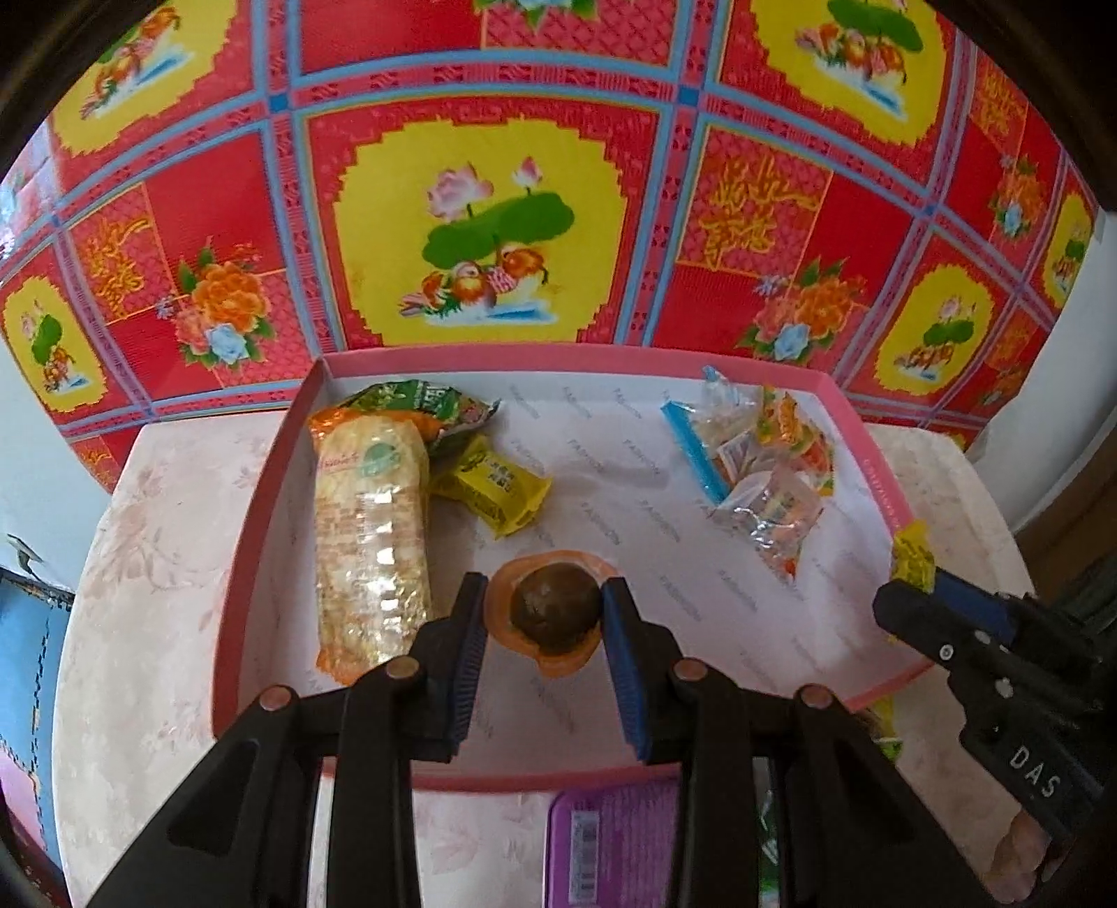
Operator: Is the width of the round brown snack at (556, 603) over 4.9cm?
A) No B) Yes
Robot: A
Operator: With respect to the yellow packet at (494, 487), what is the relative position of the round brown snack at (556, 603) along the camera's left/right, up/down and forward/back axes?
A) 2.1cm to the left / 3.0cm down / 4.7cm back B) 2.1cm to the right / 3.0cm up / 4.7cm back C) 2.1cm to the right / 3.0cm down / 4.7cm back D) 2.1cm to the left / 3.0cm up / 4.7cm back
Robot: C
